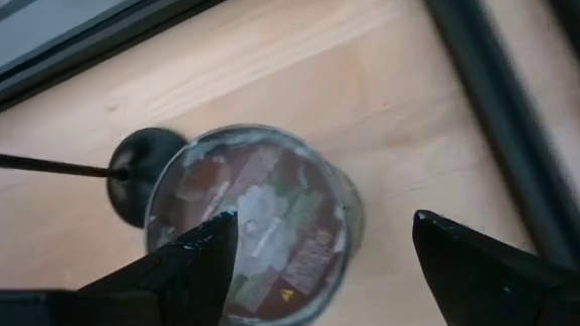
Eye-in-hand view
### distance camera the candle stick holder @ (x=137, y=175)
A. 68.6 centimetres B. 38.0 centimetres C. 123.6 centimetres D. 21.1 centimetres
D

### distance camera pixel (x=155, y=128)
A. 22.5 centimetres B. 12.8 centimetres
A

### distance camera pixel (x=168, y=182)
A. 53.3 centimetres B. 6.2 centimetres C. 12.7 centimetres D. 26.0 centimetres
C

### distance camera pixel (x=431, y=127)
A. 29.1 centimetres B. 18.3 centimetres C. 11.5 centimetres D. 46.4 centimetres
B

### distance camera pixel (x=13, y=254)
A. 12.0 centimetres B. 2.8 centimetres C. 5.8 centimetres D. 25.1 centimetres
D

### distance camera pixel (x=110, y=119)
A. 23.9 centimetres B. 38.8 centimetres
A

